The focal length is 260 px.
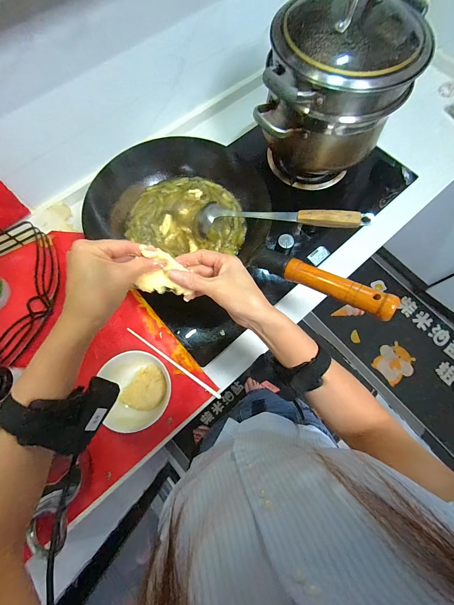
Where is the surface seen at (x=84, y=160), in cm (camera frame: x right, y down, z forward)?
(-34.3, -34.1, 63.3)

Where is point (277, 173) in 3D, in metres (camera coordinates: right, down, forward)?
(0.135, -0.344, 0.702)

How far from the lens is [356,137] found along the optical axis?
56.7 cm

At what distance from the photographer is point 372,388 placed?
1270 millimetres

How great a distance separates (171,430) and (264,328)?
33.9 centimetres

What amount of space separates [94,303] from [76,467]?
369 millimetres

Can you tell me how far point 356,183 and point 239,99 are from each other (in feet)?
1.314

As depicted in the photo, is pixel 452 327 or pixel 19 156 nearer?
pixel 19 156

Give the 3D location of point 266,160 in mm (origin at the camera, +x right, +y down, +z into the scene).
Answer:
(107, -380, 702)

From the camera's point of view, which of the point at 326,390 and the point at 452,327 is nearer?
the point at 326,390

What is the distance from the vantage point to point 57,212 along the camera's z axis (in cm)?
64.4

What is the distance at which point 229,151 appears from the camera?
0.722 meters

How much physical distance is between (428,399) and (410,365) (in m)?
0.178

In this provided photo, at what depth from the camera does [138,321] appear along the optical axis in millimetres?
578

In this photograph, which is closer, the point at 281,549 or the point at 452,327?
the point at 281,549

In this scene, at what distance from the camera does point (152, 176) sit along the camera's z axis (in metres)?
0.577

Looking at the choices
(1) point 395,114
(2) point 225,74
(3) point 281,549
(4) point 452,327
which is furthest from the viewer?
(4) point 452,327

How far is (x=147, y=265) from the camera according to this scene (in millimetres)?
295

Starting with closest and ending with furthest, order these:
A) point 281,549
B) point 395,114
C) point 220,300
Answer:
1. point 281,549
2. point 220,300
3. point 395,114

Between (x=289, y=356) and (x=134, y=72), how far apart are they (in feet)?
2.163

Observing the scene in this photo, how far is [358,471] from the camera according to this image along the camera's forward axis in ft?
0.692

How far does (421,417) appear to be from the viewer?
50.03 inches

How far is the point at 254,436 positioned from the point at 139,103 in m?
0.732
